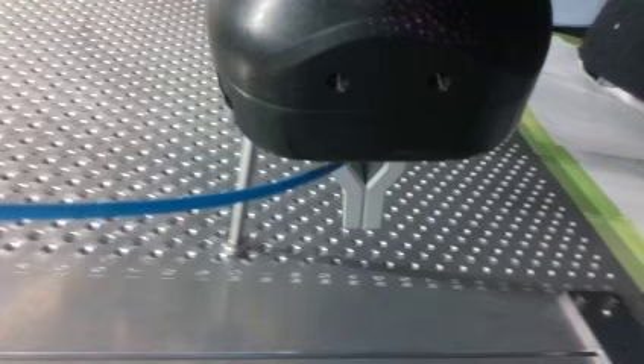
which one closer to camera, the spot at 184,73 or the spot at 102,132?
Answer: the spot at 102,132
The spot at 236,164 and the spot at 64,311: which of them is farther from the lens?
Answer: the spot at 236,164
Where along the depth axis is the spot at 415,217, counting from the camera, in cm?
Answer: 38.2 centimeters
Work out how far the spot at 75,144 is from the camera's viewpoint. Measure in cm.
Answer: 34.8 centimeters
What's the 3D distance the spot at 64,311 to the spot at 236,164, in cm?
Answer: 16.8 centimeters
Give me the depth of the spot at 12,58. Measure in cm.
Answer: 40.9 centimeters
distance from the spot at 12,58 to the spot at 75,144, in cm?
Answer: 13.7 centimeters
